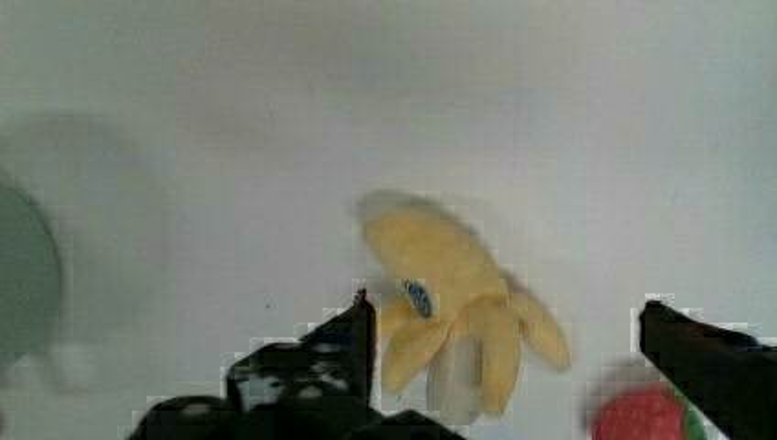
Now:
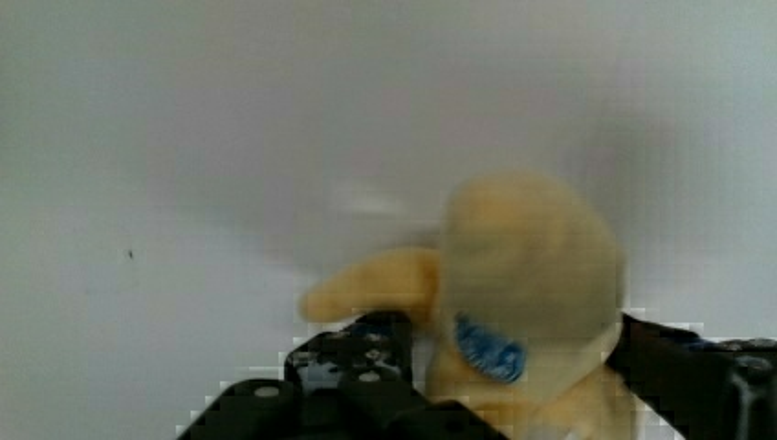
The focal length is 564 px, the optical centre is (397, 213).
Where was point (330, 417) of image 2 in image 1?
on the gripper
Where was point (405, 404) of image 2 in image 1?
on the gripper
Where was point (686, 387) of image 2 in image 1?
on the gripper
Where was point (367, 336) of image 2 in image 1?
on the gripper
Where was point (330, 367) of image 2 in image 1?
on the gripper
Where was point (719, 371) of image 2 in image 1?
on the gripper
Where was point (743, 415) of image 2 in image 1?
on the gripper
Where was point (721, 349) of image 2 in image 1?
on the gripper
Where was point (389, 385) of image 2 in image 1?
on the gripper
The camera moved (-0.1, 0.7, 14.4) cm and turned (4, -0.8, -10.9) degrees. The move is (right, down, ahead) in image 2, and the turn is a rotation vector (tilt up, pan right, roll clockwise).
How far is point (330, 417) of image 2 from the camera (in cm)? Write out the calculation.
Match in image 1: it moves with the camera, so can't triangulate
Depth by eye ≈ 10.3 cm
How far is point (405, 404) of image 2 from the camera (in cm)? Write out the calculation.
Match in image 1: it moves with the camera, so can't triangulate
Depth by eye ≈ 9.6 cm
